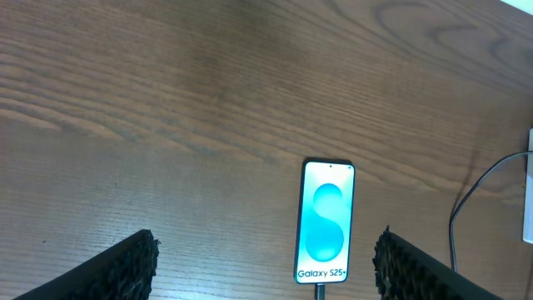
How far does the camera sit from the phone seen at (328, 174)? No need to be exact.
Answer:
0.35 m
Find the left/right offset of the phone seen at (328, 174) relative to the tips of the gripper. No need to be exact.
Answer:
right 0.08 m
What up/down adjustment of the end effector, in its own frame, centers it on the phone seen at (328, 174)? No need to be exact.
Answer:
down 0.11 m
